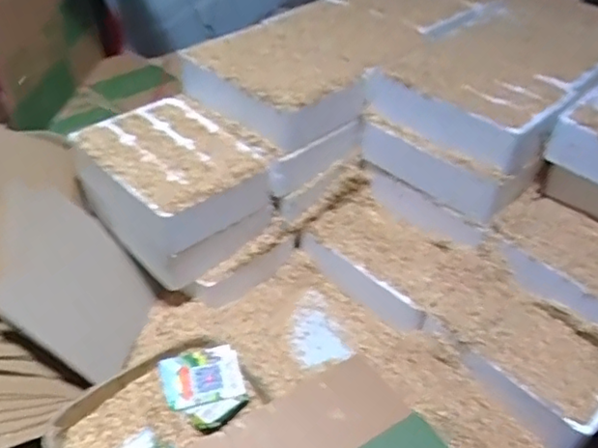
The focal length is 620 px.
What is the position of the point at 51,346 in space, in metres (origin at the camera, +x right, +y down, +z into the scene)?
(-0.298, 0.147, 0.735)

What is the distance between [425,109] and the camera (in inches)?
36.72

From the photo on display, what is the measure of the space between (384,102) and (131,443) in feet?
2.063

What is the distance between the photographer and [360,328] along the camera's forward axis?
3.033 ft

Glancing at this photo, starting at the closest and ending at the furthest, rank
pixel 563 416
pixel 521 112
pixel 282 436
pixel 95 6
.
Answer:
1. pixel 282 436
2. pixel 563 416
3. pixel 521 112
4. pixel 95 6

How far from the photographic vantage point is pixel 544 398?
78.2 cm

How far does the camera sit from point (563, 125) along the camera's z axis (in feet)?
2.962

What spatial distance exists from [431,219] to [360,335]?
0.687ft

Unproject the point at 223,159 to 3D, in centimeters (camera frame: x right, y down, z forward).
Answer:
(-10.4, -8.9, 85.2)

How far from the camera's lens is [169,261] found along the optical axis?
81.8 cm

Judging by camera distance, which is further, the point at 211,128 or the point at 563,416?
the point at 211,128

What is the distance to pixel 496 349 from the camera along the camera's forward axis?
2.696 feet

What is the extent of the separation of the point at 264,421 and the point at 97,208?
449 mm

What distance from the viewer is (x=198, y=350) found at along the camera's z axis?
0.762 metres

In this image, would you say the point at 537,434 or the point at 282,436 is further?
the point at 537,434

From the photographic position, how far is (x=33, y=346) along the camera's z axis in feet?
2.368

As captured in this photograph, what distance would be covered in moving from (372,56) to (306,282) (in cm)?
37.0

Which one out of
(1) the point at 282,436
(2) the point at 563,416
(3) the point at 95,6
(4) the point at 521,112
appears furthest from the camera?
(3) the point at 95,6

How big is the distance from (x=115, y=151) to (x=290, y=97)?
250 mm

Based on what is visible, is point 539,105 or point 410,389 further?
point 539,105

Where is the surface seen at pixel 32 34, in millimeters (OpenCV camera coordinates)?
(-433, -308, 989)

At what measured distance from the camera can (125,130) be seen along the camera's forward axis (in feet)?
2.955

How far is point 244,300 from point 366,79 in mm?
378
